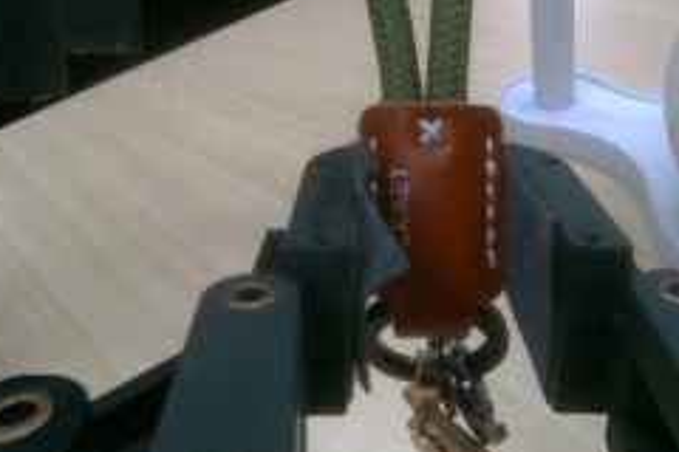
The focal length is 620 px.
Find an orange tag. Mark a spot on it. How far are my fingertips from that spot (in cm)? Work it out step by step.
Where the fingertips would meet: pixel (423, 190), depth ≈ 11.2 cm
Orange tag: pixel (431, 142), depth ≈ 8.4 cm
Ahead = object depth - fingertip depth = 8.4 - 11.2 = -2.8 cm
Right of the fingertips ≈ -0.1 cm
Down from the fingertips ≈ -0.8 cm
Total distance = √(ahead² + right² + down²) = √((-2.8)² + (-0.1)² + (-0.8)²) = 2.9 cm
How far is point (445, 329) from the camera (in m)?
0.09
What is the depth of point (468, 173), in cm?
8.4
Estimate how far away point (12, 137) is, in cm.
40.7
